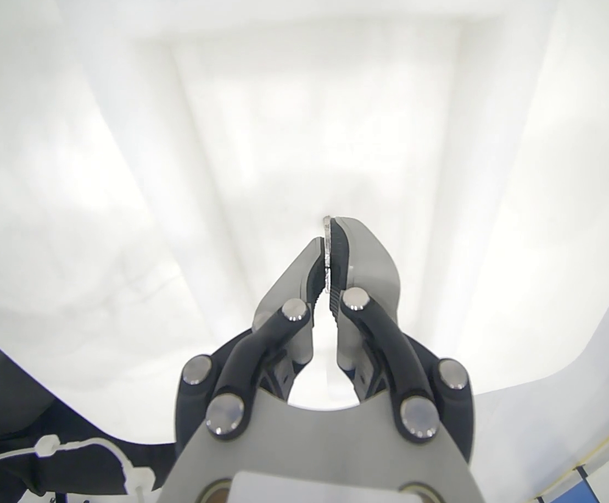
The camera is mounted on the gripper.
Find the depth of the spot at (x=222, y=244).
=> Roughly 0.179 meters from the viewpoint.
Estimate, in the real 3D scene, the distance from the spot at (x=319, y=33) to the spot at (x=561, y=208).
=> The distance is about 0.200 meters.
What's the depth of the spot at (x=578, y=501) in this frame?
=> I'd estimate 2.826 meters.
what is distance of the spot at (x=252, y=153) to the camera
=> 0.146 meters from the camera.
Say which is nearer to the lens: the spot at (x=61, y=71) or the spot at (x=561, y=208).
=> Looks like the spot at (x=61, y=71).
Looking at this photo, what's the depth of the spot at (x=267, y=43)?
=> Looks like 0.117 meters.
